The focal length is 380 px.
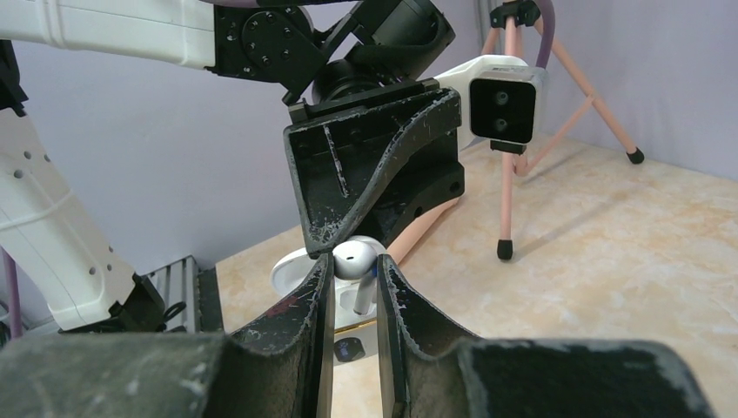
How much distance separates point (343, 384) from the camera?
0.402m

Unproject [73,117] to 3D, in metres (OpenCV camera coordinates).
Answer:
(-0.450, -0.144, 0.566)

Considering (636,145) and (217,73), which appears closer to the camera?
(217,73)

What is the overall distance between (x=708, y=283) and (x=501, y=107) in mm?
350

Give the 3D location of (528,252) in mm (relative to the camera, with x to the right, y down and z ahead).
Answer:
(212, 55, 499)

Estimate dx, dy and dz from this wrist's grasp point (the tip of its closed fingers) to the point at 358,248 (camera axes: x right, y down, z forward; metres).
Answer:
(0.000, -0.007, -0.007)

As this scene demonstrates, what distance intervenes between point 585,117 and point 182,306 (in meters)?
0.750

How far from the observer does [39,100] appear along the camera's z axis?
542 millimetres

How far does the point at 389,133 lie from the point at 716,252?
0.447 metres

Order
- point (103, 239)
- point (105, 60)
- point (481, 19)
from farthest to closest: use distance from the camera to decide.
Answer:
point (481, 19) → point (105, 60) → point (103, 239)

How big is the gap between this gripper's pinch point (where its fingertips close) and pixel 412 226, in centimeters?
41.8

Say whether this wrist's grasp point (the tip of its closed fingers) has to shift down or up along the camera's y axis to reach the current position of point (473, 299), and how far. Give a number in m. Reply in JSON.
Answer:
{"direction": "down", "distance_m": 0.086}

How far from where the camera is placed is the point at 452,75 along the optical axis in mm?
227

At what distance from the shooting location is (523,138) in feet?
0.766

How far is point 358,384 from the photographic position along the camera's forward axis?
1.306 feet

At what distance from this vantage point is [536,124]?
226 millimetres

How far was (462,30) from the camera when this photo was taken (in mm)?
772

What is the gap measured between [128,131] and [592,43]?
2.545 ft

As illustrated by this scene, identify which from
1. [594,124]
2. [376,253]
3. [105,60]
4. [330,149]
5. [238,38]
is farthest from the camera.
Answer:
[594,124]

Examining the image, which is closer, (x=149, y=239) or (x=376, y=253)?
(x=376, y=253)

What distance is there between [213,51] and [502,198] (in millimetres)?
383

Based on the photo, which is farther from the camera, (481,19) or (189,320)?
(481,19)

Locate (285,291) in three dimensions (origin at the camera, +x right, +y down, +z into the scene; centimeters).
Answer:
(-3.8, 3.6, 17.0)

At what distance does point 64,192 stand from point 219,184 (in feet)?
1.174

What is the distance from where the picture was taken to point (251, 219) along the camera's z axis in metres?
0.740

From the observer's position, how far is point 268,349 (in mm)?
66

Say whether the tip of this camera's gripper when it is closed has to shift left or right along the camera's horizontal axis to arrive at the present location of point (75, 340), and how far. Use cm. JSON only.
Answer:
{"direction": "left", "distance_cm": 2.2}
